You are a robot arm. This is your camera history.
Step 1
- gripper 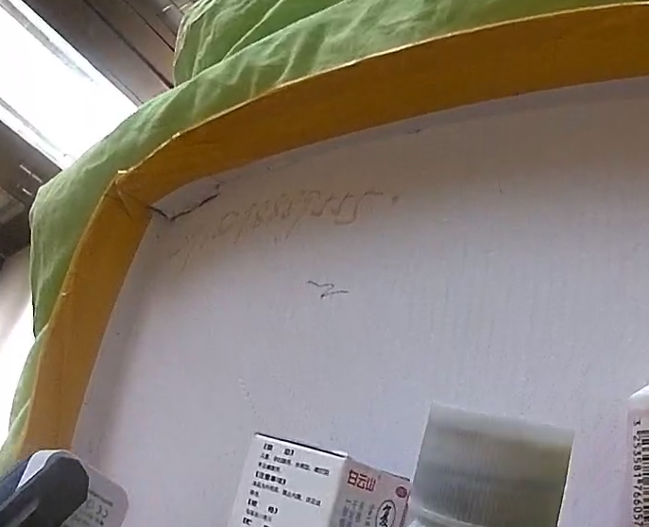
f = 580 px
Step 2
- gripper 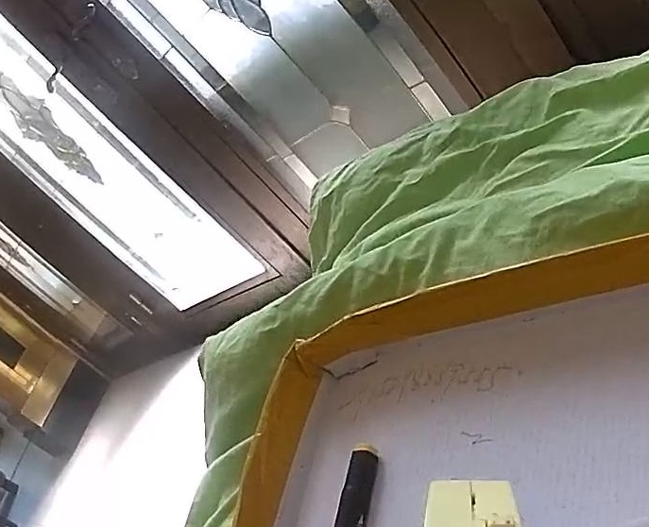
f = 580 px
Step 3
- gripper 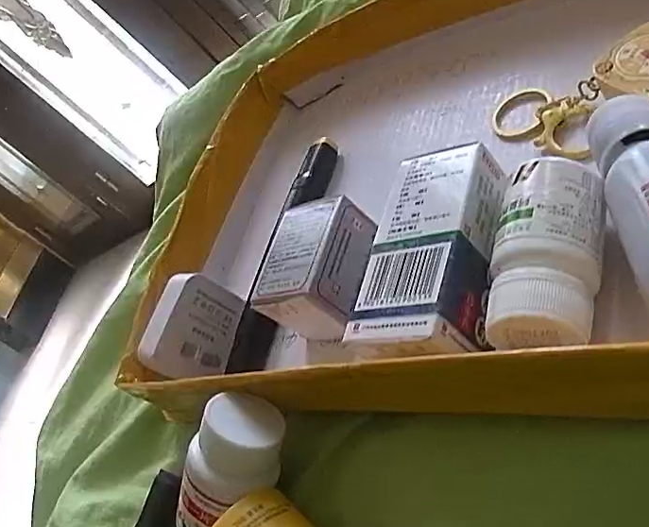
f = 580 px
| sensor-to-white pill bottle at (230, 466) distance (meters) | 0.182 |
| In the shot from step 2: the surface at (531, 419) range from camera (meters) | 0.259 |
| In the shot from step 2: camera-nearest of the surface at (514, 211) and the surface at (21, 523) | surface at (514, 211) |
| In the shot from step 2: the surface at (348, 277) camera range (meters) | 0.394 |
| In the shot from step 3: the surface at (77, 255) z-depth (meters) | 2.544 |
